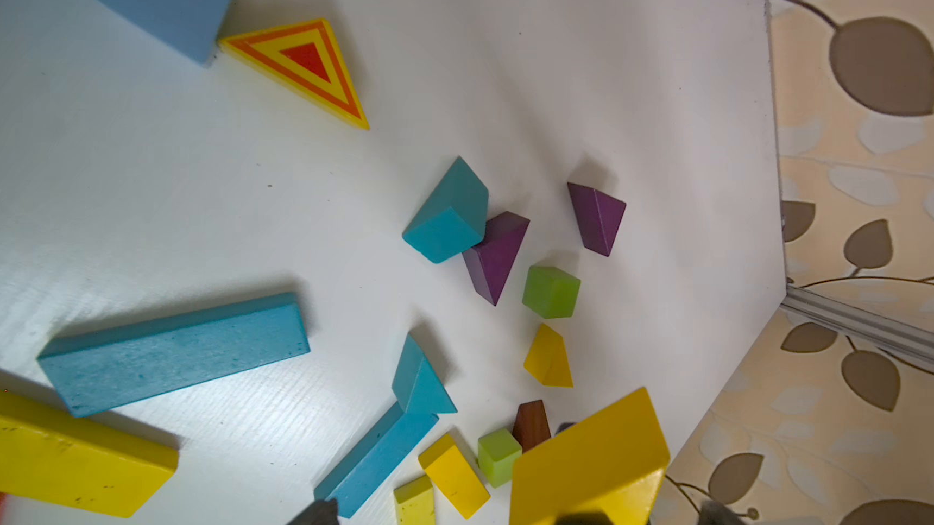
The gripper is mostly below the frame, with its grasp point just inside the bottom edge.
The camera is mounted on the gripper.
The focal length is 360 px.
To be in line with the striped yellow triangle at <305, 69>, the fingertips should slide 8 cm to the left.
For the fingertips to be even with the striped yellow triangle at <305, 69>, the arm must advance 11 cm.
